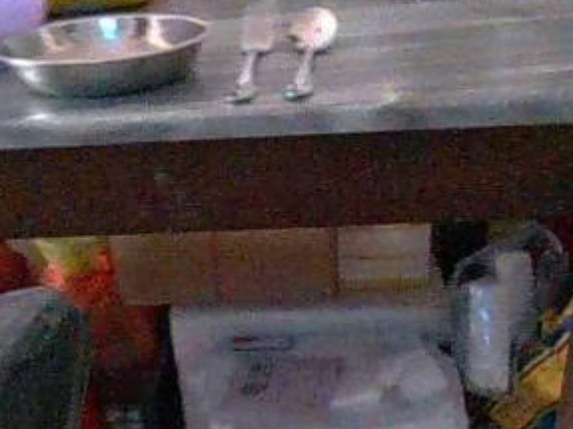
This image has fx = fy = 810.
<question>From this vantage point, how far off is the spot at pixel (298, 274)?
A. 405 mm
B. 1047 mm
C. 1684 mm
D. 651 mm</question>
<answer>B</answer>
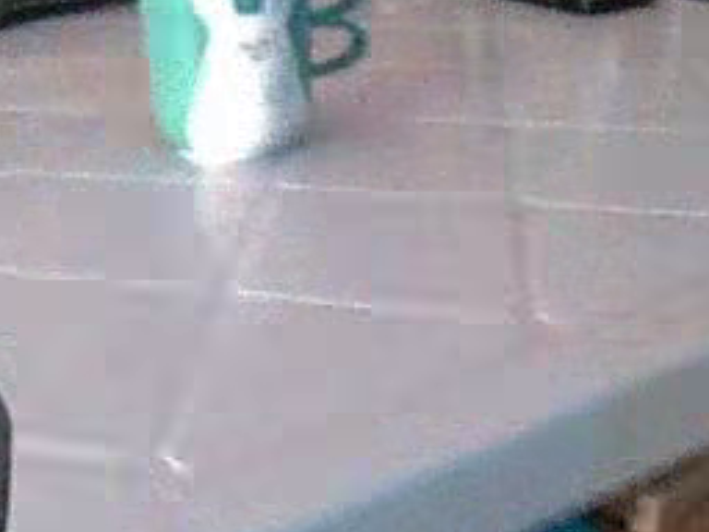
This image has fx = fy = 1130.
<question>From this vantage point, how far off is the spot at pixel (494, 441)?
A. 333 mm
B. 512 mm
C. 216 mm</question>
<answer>A</answer>
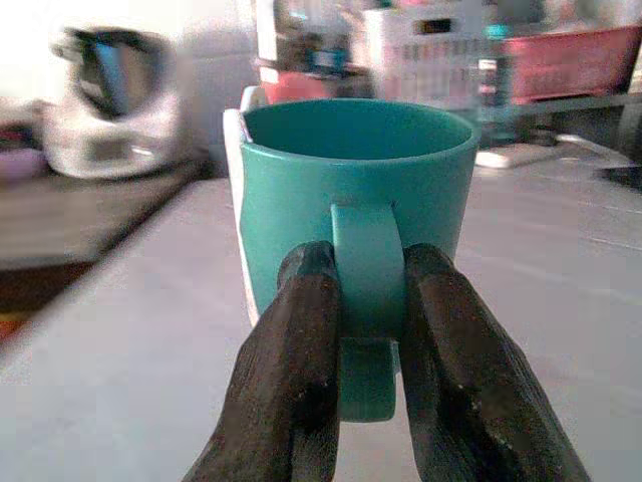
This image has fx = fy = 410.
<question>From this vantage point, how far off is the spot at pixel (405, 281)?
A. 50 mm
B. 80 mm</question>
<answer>B</answer>
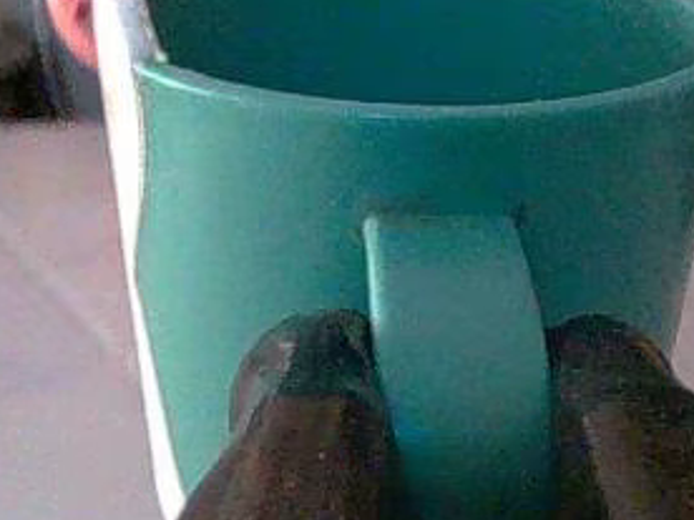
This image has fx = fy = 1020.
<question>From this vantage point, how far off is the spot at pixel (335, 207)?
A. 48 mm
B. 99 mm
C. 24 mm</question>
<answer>B</answer>
